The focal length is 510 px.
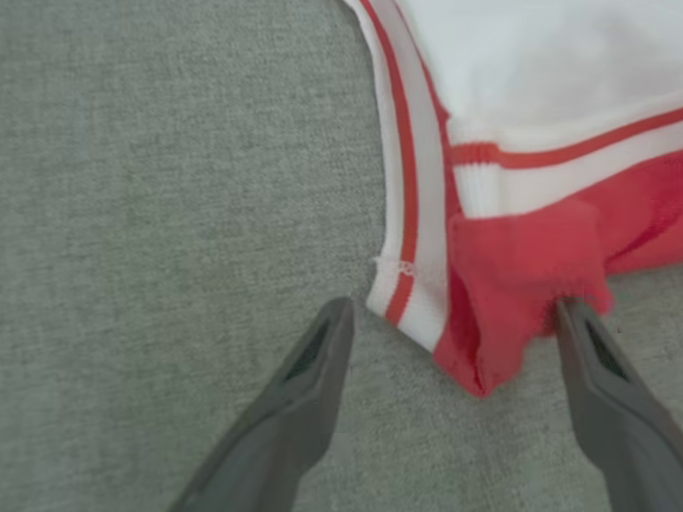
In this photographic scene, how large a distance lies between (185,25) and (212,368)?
88 mm

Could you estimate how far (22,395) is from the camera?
0.370 ft

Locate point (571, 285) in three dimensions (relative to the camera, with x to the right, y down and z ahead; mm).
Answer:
(46, 6, 95)

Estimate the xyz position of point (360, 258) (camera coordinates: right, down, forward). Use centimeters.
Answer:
(0.5, 0.1, 11.9)

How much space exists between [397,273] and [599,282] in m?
0.044

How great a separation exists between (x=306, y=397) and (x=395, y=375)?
35 millimetres

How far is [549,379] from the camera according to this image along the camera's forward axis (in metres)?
0.112

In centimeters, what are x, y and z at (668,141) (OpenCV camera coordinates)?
(7.7, -2.8, 10.8)

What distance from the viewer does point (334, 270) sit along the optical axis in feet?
0.388

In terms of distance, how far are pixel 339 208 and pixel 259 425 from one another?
0.191ft

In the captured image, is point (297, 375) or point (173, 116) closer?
point (297, 375)

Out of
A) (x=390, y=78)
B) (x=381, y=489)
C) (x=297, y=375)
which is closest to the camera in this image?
(x=297, y=375)

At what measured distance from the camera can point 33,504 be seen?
10.8 centimetres

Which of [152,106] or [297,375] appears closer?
[297,375]

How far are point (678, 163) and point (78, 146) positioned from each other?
0.463 ft

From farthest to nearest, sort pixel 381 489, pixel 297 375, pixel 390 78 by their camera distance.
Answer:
pixel 390 78, pixel 381 489, pixel 297 375

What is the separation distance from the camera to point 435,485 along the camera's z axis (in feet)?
0.353

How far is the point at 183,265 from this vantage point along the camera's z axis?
11.9 centimetres

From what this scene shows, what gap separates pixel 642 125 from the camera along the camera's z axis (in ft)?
0.353

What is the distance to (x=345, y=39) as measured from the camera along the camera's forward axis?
0.138 metres

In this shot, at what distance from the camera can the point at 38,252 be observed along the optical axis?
0.396 ft

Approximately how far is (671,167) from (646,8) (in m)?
0.040
